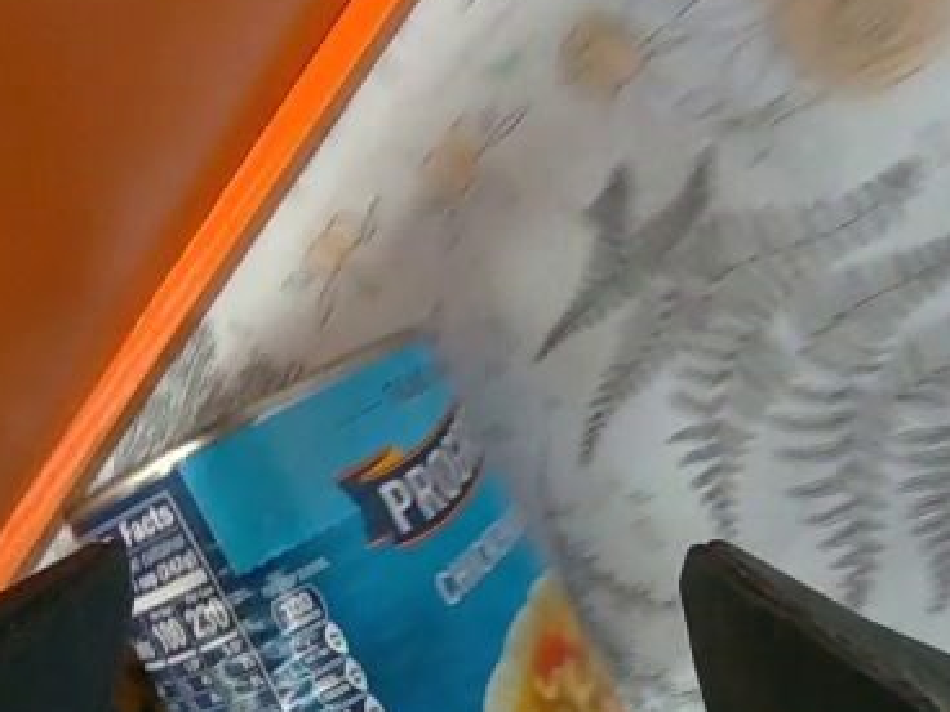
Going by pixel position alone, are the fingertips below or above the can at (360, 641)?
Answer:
Above
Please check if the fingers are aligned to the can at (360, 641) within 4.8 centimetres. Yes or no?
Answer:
Yes
